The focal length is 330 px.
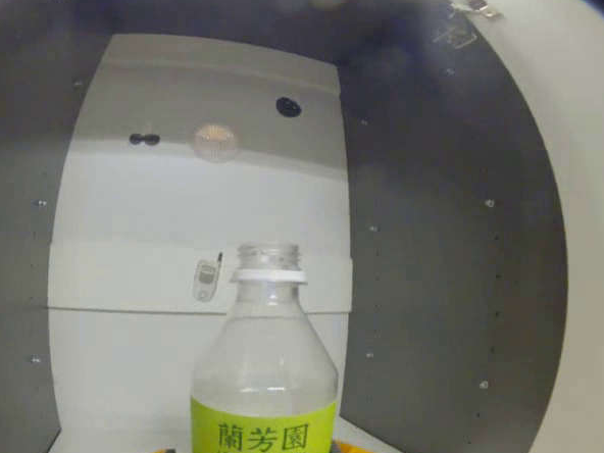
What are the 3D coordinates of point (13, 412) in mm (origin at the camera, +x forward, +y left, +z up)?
(138, 222, -159)

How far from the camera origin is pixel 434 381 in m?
0.260

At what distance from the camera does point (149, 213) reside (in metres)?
0.335

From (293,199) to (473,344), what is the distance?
0.935 ft

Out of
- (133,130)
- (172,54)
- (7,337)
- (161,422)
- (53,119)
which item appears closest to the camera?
(7,337)

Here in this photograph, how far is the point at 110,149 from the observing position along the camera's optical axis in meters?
0.334

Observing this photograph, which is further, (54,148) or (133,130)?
(133,130)

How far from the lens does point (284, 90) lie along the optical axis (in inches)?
18.62

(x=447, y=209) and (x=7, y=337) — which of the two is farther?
(x=447, y=209)

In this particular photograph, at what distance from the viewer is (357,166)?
1.464 ft

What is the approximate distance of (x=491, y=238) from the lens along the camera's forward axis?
0.242 m

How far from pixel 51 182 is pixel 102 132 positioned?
0.345 ft

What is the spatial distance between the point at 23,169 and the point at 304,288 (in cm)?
33.4

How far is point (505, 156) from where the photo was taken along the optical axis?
23.3 cm

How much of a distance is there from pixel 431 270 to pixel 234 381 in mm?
254

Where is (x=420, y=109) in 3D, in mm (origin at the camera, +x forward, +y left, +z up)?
(334, -138, 153)

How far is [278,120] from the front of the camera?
449mm
